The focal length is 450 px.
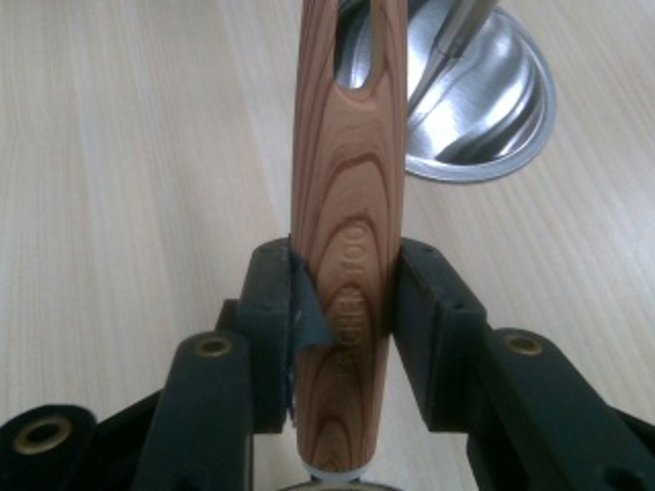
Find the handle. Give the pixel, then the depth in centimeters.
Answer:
(351, 205), 8.6 centimeters

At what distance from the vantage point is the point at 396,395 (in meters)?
0.191

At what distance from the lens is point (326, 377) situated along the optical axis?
97 millimetres

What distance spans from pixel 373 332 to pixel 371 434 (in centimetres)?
3.0

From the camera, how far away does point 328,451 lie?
106 mm

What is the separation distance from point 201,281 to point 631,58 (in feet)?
0.996

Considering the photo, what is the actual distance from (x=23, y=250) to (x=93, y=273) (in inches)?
1.23

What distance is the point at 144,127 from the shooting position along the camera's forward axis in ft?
0.695

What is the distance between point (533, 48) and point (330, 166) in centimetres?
25.5

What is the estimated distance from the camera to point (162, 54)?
0.747 feet

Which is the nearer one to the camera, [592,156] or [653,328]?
[653,328]

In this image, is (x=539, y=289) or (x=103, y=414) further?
(x=539, y=289)

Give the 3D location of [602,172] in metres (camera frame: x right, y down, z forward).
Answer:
(0.154, -0.041, 0.258)

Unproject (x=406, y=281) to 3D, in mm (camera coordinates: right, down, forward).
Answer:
(16, 7, 92)

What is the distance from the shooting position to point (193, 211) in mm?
202

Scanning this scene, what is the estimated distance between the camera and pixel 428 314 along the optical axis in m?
0.079

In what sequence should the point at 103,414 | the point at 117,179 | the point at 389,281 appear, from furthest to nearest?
the point at 117,179
the point at 103,414
the point at 389,281

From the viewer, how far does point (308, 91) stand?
0.268ft
